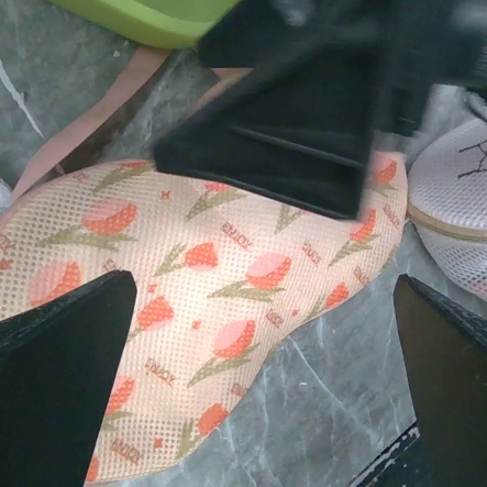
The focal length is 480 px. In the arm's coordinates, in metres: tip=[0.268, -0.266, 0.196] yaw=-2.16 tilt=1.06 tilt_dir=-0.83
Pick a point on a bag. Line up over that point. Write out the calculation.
Bag: at (192, 278)
Spot straight below the gripper: (175, 281)
Gap right in the picture ~ 0.011 m
Gap up in the picture ~ 0.002 m
Picture right, in the arm's axes = (cos(yaw), sin(yaw)) = (cos(-2.16), sin(-2.16)) = (-0.556, -0.831)
Picture up, in the arm's axes = (-sin(yaw), cos(yaw)) = (0.831, -0.556)
Move = gap right * picture right + gap up * picture up = 0.011 * (-0.556, -0.831) + 0.002 * (0.831, -0.556) = (-0.004, -0.010) m
Goal = tip + move = (0.268, -0.266) + (-0.004, -0.010) = (0.264, -0.276) m
Length of the move = sqrt((-0.004)**2 + (-0.010)**2) = 0.011 m
Lined up before moving (within 0.02 m)? 0.011 < 0.02, so yes
